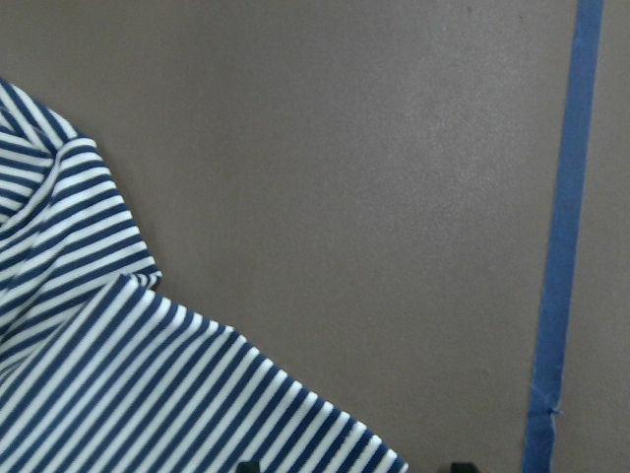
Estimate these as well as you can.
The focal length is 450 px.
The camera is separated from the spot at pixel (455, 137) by 6.9 inches.
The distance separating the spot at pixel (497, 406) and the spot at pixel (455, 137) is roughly 3.9 inches.
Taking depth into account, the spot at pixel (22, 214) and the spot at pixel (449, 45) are 6.9 inches apart.
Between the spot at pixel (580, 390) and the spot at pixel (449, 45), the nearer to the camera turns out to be the spot at pixel (580, 390).
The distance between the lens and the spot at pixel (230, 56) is 7.3 inches.
